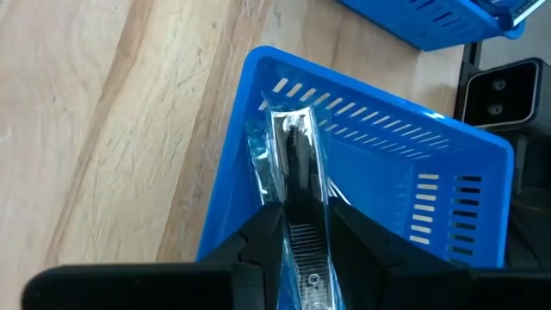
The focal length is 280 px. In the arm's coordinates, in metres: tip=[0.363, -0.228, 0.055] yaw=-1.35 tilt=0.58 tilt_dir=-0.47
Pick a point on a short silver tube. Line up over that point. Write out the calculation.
Short silver tube: at (294, 168)
Going straight down, the gripper lands at: (303, 206)
Gap right in the image ≈ -0.006 m
Gap up in the image ≈ 0.014 m
Image right, in the arm's axes = (cos(yaw), sin(yaw)) = (cos(-1.35), sin(-1.35)) = (0.219, -0.976)
Image up, in the arm's axes = (-sin(yaw), cos(yaw)) = (0.976, 0.219)
Move = gap right * image right + gap up * image up = -0.006 * (0.219, -0.976) + 0.014 * (0.976, 0.219) = (0.012, 0.009) m
Goal = tip + move = (0.363, -0.228) + (0.012, 0.009) = (0.375, -0.219) m
Distance to move = sqrt(0.012^2 + 0.009^2) = 0.015 m
Lined up before the move (within 0.02 m)? 0.015 < 0.02, so yes
